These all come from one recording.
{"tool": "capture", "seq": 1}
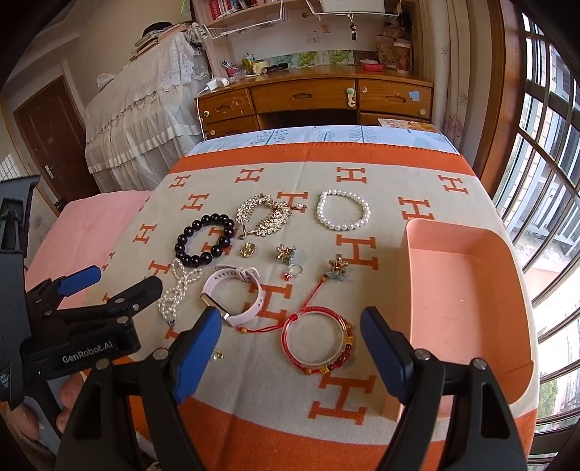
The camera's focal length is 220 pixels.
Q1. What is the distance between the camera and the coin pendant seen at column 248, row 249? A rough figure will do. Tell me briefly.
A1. Its depth is about 26 cm.

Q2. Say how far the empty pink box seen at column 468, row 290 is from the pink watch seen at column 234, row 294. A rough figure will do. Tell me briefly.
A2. About 25 cm apart.

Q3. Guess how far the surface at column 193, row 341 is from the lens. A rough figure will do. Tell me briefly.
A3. I'd say 8 cm.

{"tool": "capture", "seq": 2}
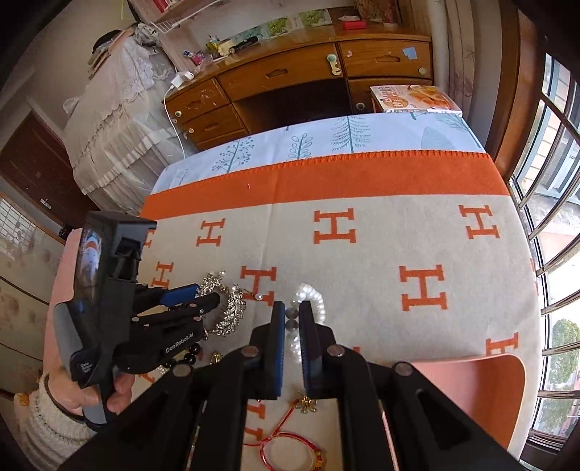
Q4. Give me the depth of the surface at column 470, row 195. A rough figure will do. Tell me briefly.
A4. It's roughly 20 cm from the lens.

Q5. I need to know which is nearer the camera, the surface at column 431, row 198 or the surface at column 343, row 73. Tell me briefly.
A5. It's the surface at column 431, row 198.

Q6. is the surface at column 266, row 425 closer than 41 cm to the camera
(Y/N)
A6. Y

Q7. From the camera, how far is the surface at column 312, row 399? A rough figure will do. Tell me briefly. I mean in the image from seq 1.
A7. Roughly 15 cm.

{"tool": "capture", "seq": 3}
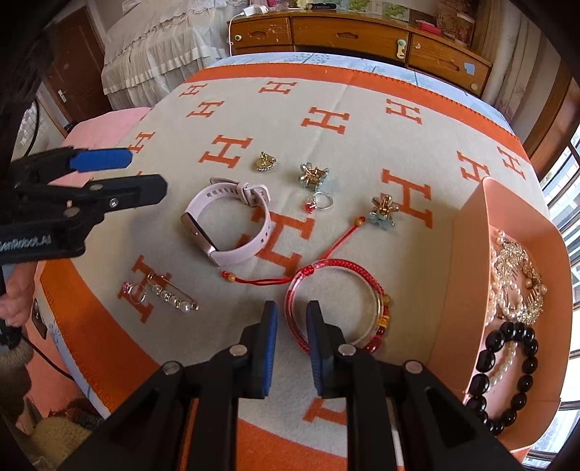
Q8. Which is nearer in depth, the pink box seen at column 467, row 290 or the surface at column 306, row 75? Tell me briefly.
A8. The pink box seen at column 467, row 290 is nearer.

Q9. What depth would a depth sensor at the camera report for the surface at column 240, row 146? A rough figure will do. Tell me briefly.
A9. Maybe 20 cm.

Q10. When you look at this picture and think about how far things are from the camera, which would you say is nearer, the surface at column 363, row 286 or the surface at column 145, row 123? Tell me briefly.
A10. The surface at column 363, row 286 is nearer the lens.

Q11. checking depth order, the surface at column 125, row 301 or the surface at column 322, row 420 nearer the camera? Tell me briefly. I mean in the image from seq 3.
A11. The surface at column 322, row 420 is nearer the lens.

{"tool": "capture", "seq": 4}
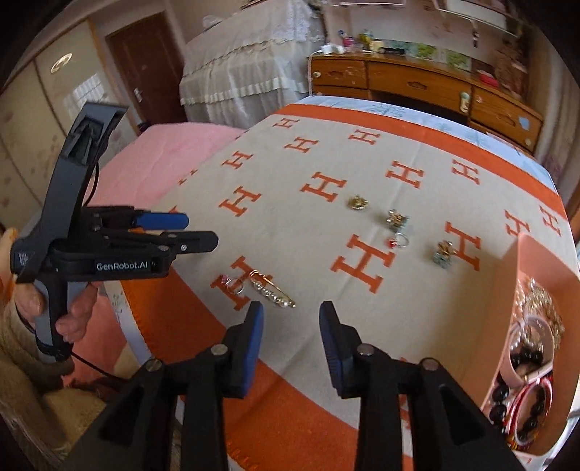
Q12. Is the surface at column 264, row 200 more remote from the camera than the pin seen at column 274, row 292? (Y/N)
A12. Y

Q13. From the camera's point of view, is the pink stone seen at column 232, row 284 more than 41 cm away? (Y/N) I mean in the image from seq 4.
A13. N

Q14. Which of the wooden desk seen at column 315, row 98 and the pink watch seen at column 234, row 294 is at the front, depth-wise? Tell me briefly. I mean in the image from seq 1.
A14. The pink watch is nearer.

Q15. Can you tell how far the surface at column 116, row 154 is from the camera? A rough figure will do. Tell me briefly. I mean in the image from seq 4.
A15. I'd say 173 cm.

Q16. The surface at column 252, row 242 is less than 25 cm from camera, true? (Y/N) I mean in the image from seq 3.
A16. Y

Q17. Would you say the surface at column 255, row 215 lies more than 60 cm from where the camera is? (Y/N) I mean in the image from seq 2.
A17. N

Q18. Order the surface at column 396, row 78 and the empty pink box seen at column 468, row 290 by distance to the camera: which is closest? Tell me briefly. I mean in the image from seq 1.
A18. The empty pink box seen at column 468, row 290, I think.

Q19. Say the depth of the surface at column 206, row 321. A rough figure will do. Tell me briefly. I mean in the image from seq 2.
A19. 24 cm from the camera.

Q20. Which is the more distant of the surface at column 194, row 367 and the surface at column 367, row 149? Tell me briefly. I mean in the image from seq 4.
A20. Probably the surface at column 367, row 149.

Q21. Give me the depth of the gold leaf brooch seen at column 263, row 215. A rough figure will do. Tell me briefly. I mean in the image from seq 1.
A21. Its depth is about 30 cm.

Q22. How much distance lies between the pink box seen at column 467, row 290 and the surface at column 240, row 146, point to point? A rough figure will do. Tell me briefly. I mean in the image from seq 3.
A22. Looks like 22 cm.

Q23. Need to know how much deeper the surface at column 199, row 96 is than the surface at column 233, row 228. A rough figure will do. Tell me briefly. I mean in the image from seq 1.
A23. By about 61 cm.

